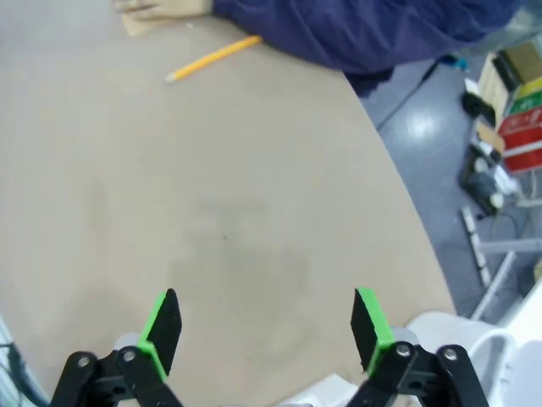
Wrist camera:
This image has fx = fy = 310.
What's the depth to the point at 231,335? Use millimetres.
Its depth is about 348 millimetres.
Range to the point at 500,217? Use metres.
Looks like 1.551 metres.
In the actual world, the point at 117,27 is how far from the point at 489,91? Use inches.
They're about 83.3 inches apart.
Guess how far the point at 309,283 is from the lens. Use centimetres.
The depth is 37.1 centimetres.
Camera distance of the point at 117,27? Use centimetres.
About 33.9 centimetres from the camera.
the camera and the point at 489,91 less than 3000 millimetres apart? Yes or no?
yes
